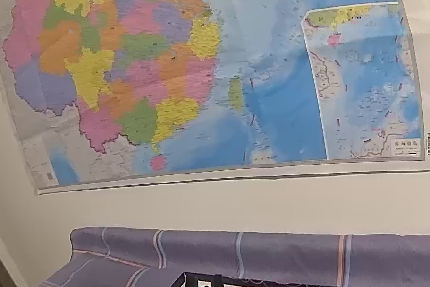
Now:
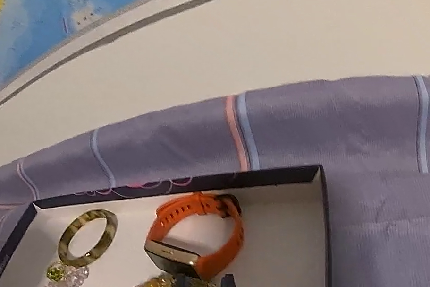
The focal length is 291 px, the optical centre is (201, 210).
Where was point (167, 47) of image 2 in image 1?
[311, 196]
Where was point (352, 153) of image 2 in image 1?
[405, 281]
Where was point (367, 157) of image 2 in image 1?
[413, 284]
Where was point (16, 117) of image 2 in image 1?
[168, 199]
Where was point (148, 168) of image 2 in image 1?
[274, 269]
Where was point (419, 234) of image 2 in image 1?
out of view
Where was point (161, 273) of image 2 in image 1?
out of view
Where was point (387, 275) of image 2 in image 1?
out of view
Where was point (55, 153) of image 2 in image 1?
[198, 238]
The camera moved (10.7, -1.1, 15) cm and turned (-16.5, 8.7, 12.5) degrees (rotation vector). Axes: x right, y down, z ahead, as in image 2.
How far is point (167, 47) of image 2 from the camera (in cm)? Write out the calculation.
Same point in image 1: (311, 196)
Lens distortion: too large to triangulate
Depth by eye ~ 23.0 cm
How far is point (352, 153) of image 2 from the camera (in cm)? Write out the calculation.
Same point in image 1: (405, 281)
Lens distortion: too large to triangulate
Depth by eye ~ 22.4 cm
